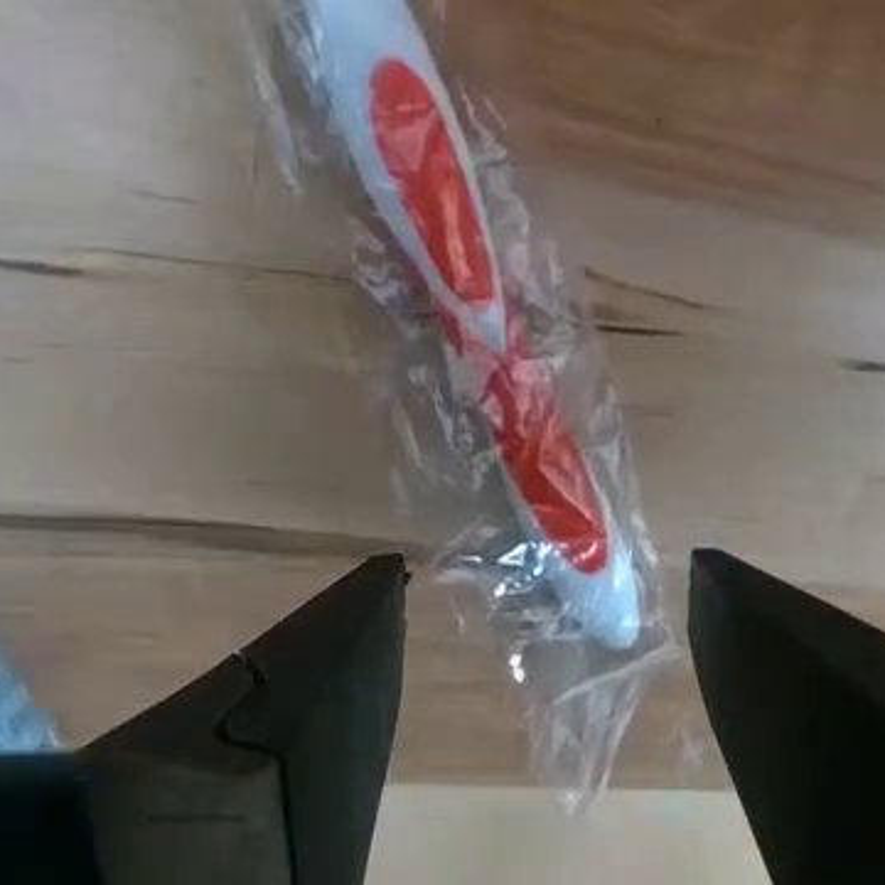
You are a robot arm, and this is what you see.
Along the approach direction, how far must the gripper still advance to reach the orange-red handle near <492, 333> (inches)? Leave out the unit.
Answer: 0.4
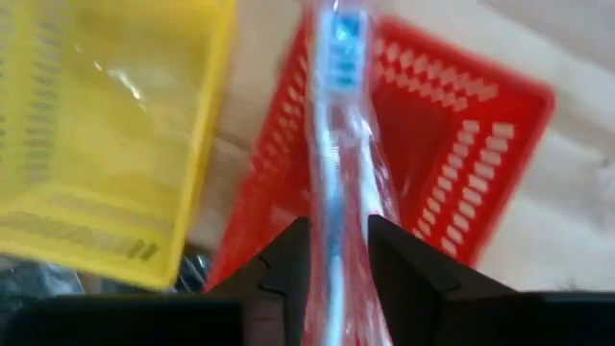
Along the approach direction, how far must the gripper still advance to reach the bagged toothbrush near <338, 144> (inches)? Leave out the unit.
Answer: 1.0
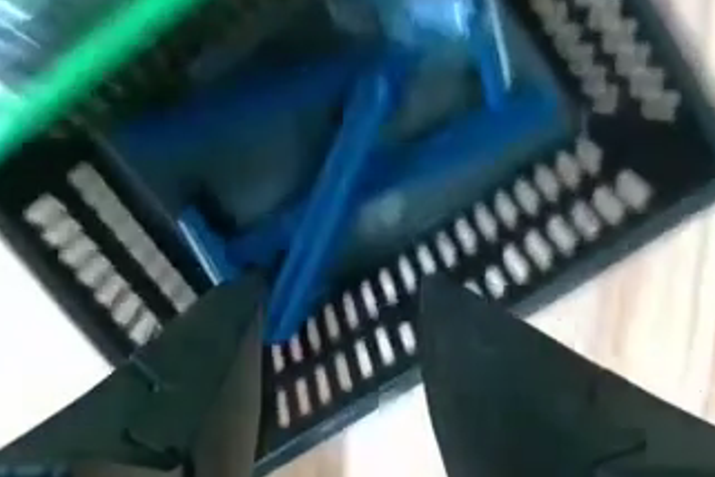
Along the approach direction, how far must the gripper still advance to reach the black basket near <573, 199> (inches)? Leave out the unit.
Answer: 3.1
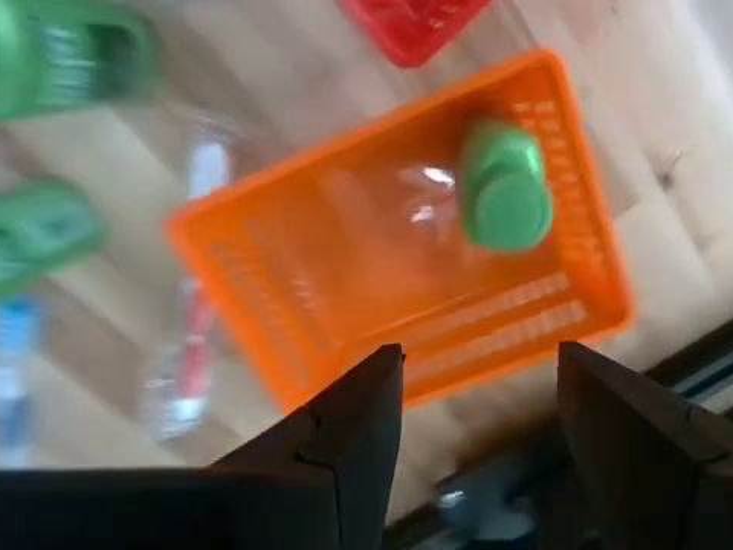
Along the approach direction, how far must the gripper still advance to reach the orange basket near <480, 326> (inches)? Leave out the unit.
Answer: 4.7
